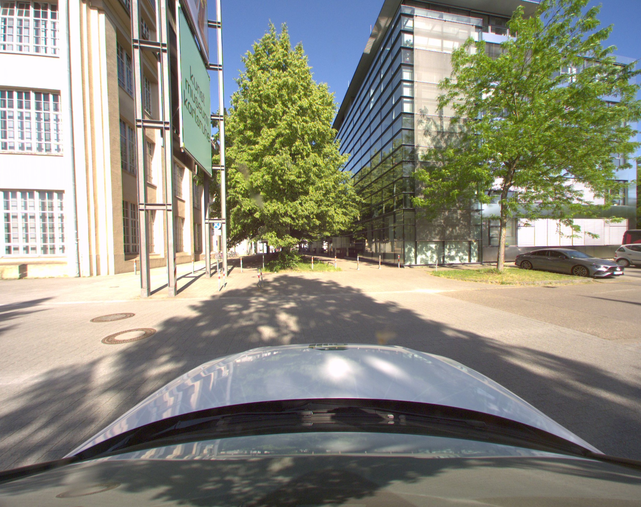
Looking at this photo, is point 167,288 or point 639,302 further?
point 167,288

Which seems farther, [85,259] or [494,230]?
[494,230]

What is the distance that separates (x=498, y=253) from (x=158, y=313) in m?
15.2

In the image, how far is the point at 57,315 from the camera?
5855mm

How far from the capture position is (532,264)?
14.8m

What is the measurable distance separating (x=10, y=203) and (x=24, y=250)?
2700 mm

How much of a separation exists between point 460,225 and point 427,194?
480cm

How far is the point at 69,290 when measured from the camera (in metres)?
9.32

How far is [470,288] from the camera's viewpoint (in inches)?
393

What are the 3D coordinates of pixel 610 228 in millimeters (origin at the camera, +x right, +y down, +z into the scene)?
(24440, -1970, 20514)

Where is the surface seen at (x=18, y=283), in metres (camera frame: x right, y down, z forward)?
(-14.31, 1.44, 11.21)

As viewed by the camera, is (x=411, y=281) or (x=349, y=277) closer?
(x=411, y=281)

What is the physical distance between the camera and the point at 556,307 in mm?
6612

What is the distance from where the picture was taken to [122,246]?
1472 cm

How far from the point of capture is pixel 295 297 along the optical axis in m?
8.18

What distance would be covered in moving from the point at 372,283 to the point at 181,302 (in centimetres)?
757

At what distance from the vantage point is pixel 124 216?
625 inches

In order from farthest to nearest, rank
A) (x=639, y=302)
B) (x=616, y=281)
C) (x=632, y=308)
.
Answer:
(x=616, y=281), (x=639, y=302), (x=632, y=308)

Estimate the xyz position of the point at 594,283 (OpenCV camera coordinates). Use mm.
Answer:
(12061, 1377, 10734)

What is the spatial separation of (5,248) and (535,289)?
25668 millimetres

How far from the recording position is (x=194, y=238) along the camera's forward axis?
2984 cm

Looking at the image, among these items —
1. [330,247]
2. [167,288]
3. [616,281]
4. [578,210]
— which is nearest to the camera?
[167,288]

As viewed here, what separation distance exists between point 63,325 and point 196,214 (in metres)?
28.1
